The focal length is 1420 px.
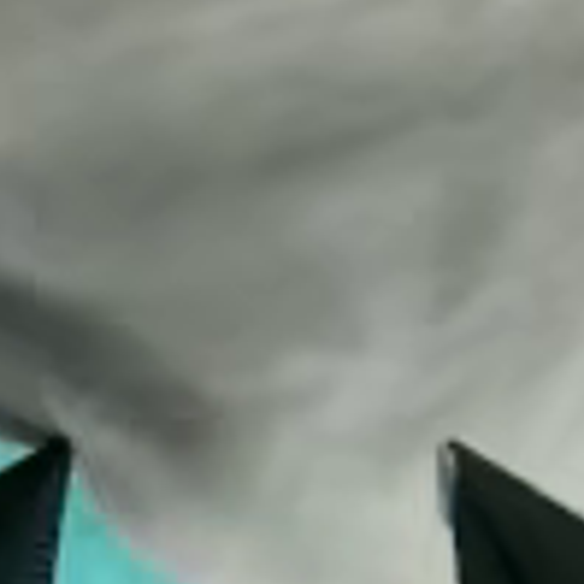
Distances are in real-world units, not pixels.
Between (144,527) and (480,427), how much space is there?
0.140 feet

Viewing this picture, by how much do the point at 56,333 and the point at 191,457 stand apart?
0.025 metres

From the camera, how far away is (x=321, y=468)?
0.170 meters

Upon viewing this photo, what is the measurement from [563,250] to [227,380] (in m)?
0.041

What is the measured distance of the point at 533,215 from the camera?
157mm

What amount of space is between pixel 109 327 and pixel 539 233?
0.162ft

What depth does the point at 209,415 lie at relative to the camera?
15.9 cm

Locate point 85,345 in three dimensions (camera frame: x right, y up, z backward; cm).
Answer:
(-2.2, -0.6, -14.8)

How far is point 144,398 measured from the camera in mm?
155

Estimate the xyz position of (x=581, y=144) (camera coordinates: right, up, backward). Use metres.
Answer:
(0.031, 0.016, -0.154)

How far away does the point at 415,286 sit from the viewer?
158mm

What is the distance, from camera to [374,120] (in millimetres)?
144

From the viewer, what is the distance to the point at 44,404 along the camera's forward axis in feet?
0.495

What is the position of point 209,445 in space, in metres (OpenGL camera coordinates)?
(-0.009, -0.017, -0.162)

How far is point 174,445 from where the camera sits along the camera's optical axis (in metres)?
0.161

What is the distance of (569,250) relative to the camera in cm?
16.2
